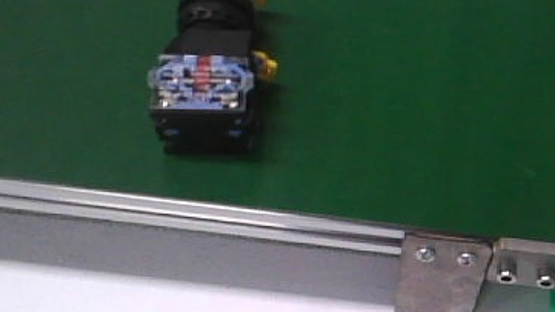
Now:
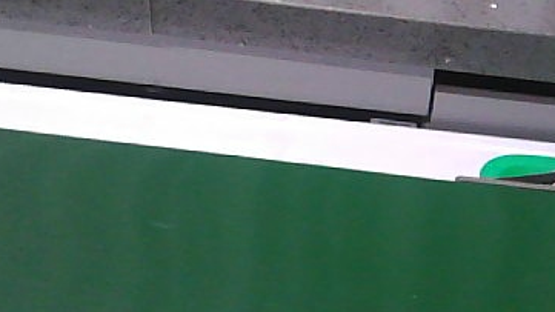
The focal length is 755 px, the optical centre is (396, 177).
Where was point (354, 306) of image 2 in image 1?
[379, 142]
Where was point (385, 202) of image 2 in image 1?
out of view
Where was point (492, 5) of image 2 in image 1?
out of view
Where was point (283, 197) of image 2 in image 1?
out of view
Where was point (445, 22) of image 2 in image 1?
out of view
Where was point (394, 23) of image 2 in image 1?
out of view
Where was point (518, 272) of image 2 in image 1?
out of view
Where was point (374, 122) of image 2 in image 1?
out of view
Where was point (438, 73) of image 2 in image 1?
out of view
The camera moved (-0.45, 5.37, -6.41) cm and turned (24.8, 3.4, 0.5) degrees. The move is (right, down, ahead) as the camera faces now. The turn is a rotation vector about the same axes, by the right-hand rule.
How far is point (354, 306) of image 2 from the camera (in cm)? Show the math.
Match in image 1: (379, 142)
Lens distortion: small
With the camera's turn undone = (379, 142) rotated by (-24.8, -3.4, -0.5) degrees = (331, 485)
Disparity in y = 485 - 306 = 179 px
Pixels from centre = 485 - 177 = 308 px
Depth = (focal length * move down - pixels from centre * move ahead) / disparity = (755 * 5.37 - 308 * (-6.41)) / 179 = (4054.35 - (-1974.28)) / 179 = 6028.63 / 179 = 33.7 cm
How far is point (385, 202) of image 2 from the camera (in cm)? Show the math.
Match in image 1: out of view, so can't triangulate
Depth ~ 40.7 cm
